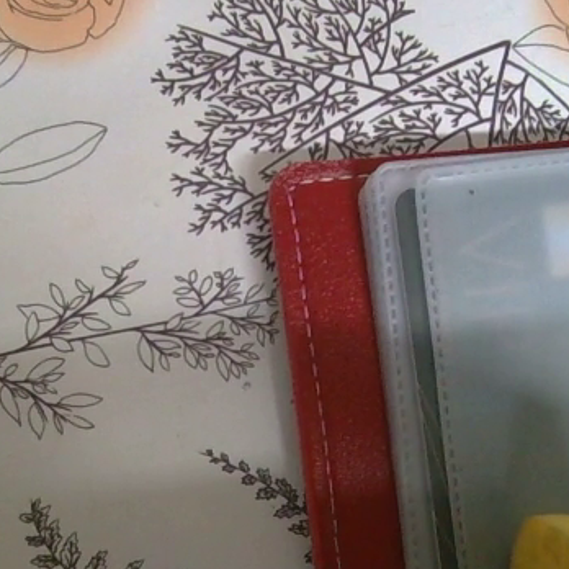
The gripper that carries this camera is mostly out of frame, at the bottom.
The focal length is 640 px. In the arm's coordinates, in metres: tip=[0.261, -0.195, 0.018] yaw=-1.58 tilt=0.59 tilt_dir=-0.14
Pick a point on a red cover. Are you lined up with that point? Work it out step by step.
Red cover: pixel (334, 409)
Spot straight below the gripper: (241, 535)
Gap right in the picture ≈ 0.014 m
Gap up in the picture ≈ 0.019 m
Picture right, in the arm's axes = (cos(yaw), sin(yaw)) = (cos(-1.58), sin(-1.58)) = (-0.009, -1.000)
Picture up, in the arm's axes = (-sin(yaw), cos(yaw)) = (1.000, -0.009)
Move = gap right * picture right + gap up * picture up = 0.014 * (-0.009, -1.000) + 0.019 * (1.000, -0.009) = (0.019, -0.014) m
Goal = tip + move = (0.261, -0.195) + (0.019, -0.014) = (0.280, -0.209) m
Distance to move = sqrt(0.019^2 + (-0.014)^2) = 0.024 m
Lined up (within 0.02 m)? 0.024 >= 0.02, so no
